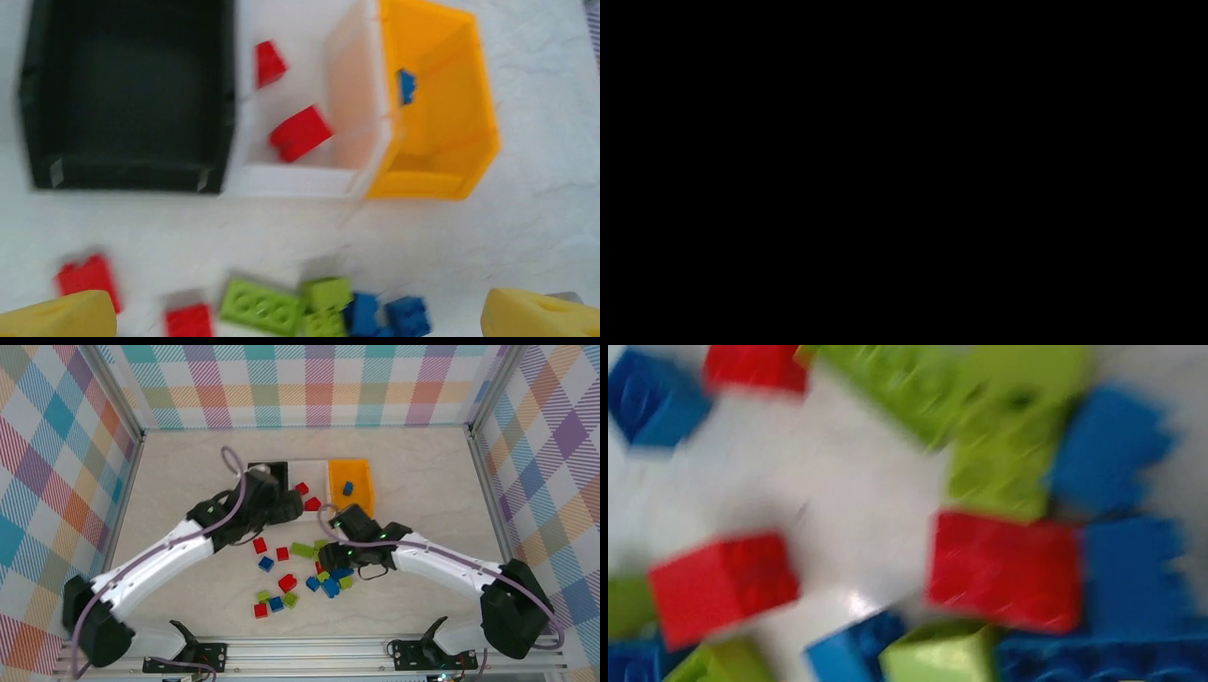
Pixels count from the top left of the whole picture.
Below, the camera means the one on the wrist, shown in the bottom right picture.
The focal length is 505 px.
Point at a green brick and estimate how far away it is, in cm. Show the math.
Pixel: (940, 664)
Edges: (883, 674), (993, 664)
Span in the image = sqrt((993 - 883)^2 + (674 - 664)^2) = 110 px
Physical span: about 3.5 cm
Depth = focal length * physical span / span in the image = 505 * 3.5 / 110 = 16.1 cm
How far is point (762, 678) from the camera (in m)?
0.206
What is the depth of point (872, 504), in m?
0.189
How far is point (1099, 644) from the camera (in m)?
0.144
